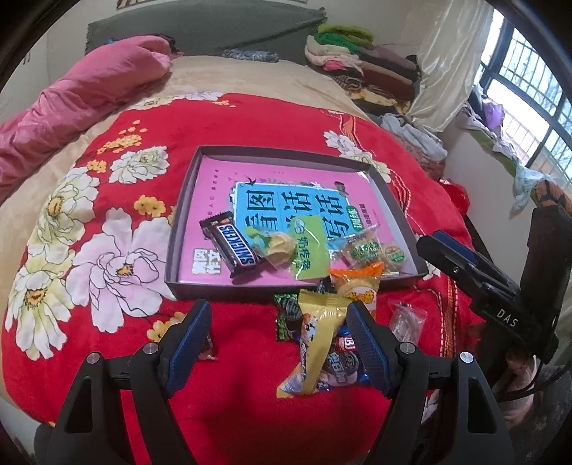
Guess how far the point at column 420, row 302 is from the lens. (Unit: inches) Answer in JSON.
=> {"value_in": 9}
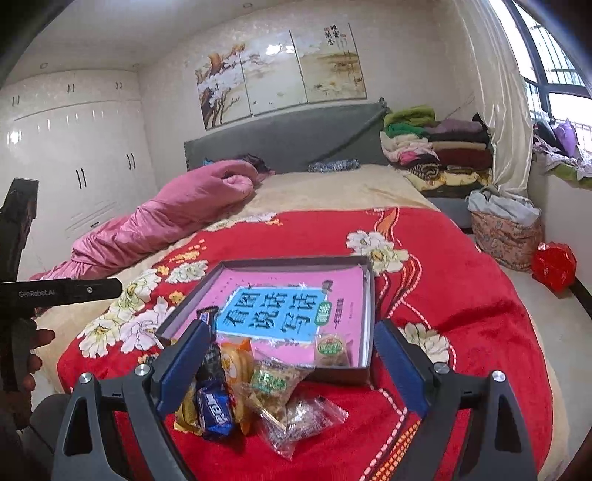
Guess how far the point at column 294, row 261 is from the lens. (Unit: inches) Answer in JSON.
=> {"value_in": 17}
